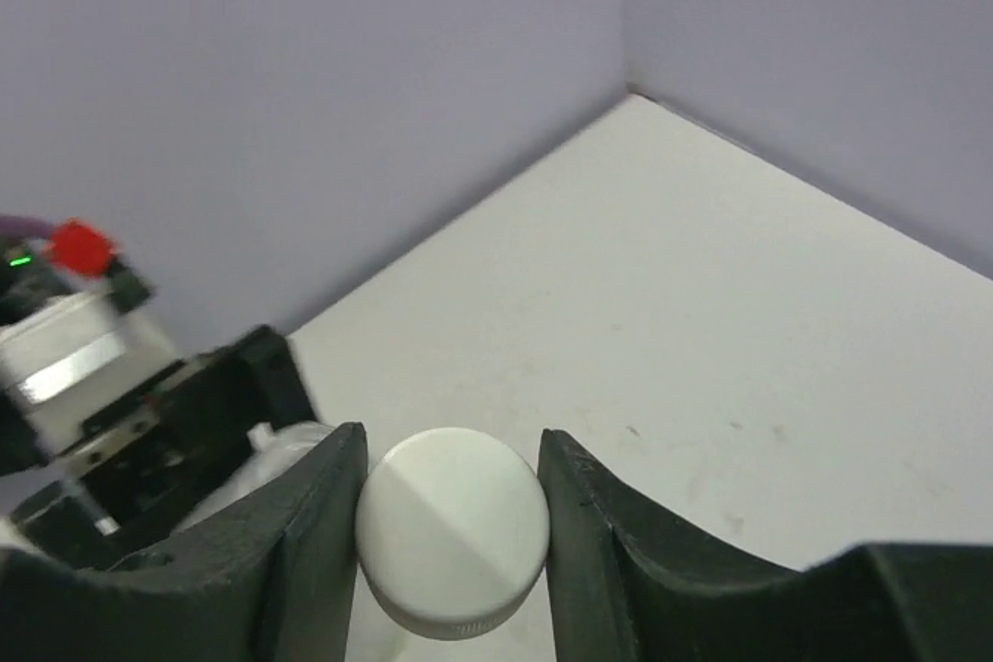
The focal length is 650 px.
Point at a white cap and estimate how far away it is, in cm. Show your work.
Position in the image: (453, 511)
Endpoints: (452, 428), (452, 638)
Apparent size = 638 − 428 = 210 px
True size ≈ 4.1 cm
Distance = focal length × true size / apparent size = 650 × 4.1 / 210 = 12.7 cm
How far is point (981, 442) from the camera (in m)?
0.534
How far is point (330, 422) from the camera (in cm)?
74.4
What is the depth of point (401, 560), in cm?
12.5
